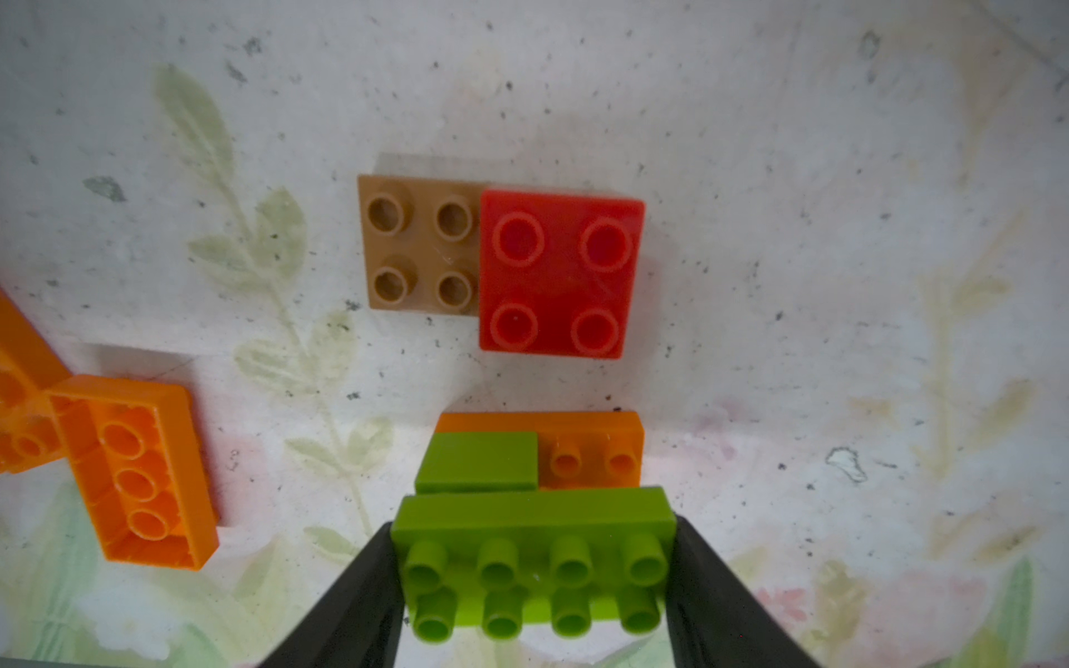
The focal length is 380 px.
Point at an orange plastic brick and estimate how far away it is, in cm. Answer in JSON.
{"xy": [128, 435], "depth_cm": 11.3}
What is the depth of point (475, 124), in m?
0.093
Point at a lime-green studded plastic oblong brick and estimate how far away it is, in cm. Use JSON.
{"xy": [562, 555], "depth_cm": 8.0}
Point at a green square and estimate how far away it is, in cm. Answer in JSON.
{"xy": [488, 460], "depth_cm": 10.1}
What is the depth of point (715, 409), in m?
0.119
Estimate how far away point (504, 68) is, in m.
0.088
